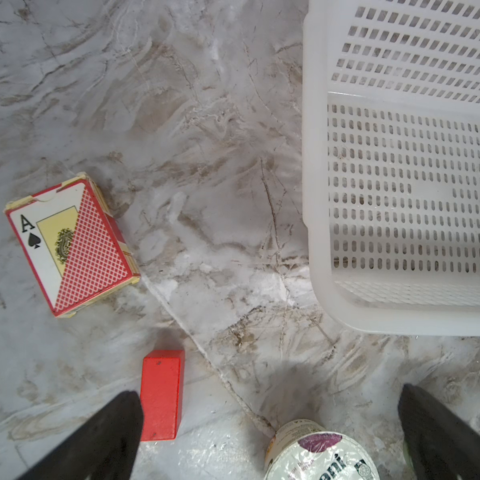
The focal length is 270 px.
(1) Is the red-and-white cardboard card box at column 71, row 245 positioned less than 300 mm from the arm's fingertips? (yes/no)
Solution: Yes.
